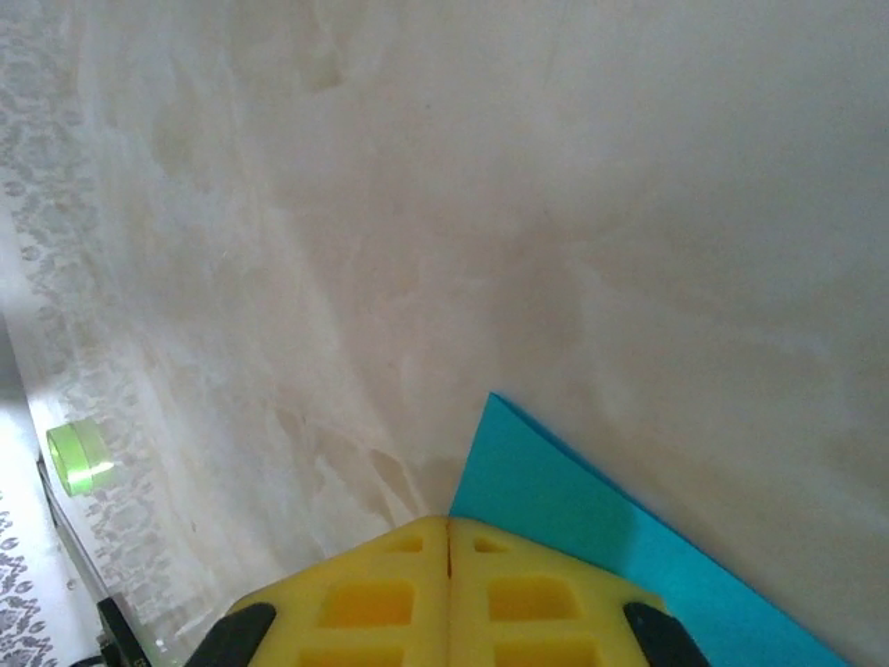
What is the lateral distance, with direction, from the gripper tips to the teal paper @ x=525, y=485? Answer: right by 1.1 cm
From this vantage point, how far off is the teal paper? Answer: 7.7 cm
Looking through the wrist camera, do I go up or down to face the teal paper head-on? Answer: up
